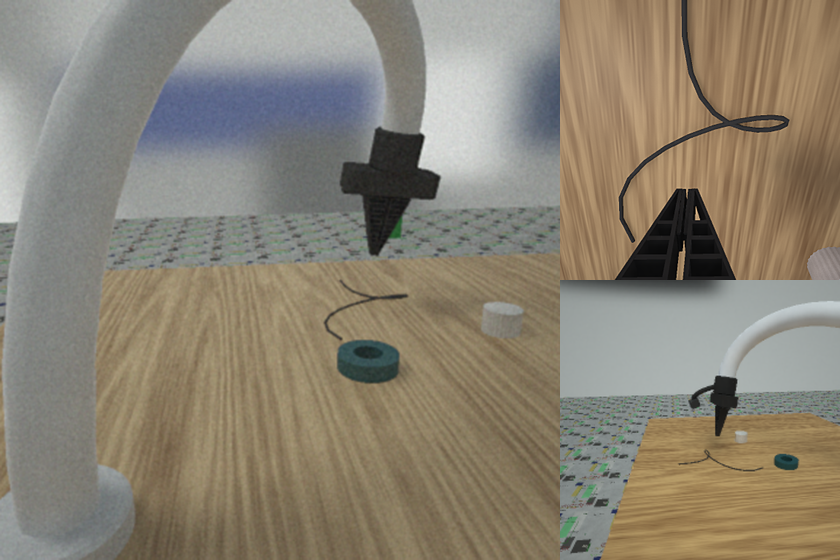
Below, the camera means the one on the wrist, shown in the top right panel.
how far is the hand from the cap located at (835, 265) at the finger tips
(in centimetres) Round it. Just the number.
Answer:
17
